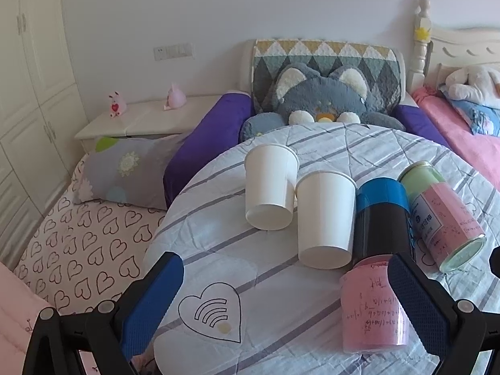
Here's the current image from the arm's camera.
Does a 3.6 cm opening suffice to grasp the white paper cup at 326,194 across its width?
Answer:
No
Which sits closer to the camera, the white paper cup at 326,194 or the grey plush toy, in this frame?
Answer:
The white paper cup
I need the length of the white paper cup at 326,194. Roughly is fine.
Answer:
Around 10 cm
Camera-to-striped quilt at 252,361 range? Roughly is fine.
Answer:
Around 17 cm
